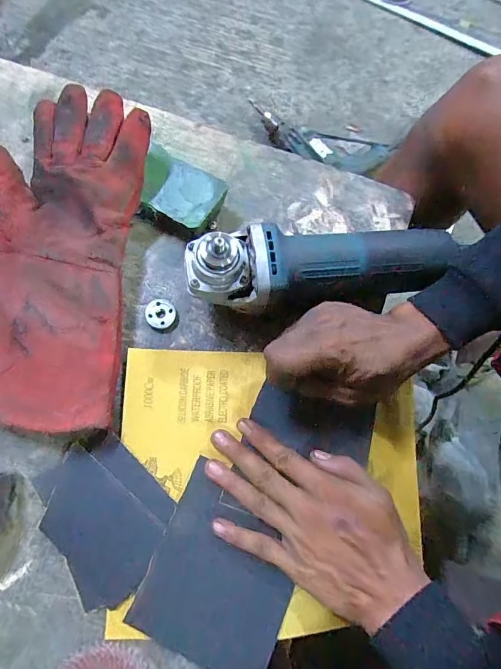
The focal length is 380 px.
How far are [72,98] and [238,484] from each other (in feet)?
1.333

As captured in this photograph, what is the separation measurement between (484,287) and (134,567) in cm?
37.2

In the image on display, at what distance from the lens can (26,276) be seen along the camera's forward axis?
31.5cm

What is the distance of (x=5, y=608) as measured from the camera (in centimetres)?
29.6

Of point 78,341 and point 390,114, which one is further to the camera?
point 390,114

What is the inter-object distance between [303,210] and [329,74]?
89.8cm

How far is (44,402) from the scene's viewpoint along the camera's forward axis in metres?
0.296

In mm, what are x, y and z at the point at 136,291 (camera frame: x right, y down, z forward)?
(-116, -44, 372)

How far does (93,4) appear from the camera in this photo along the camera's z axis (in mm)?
1131

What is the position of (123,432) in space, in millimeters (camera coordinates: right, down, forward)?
(-114, 87, 333)

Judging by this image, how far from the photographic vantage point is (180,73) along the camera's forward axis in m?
1.033

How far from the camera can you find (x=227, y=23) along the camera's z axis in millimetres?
1104

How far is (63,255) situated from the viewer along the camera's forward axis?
32.5 centimetres

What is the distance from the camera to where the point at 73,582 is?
30.6 centimetres

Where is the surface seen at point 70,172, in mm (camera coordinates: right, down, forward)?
(-174, -156, 346)

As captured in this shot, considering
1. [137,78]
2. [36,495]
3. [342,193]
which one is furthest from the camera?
[137,78]

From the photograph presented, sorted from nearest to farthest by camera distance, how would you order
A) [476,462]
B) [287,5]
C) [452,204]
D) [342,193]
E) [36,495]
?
1. [36,495]
2. [342,193]
3. [452,204]
4. [476,462]
5. [287,5]

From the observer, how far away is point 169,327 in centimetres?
36.3

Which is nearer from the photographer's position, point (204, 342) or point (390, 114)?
point (204, 342)

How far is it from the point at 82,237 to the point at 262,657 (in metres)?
0.382

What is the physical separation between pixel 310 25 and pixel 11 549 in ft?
4.671

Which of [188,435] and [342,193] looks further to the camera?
[342,193]

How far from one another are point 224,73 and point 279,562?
46.56 inches
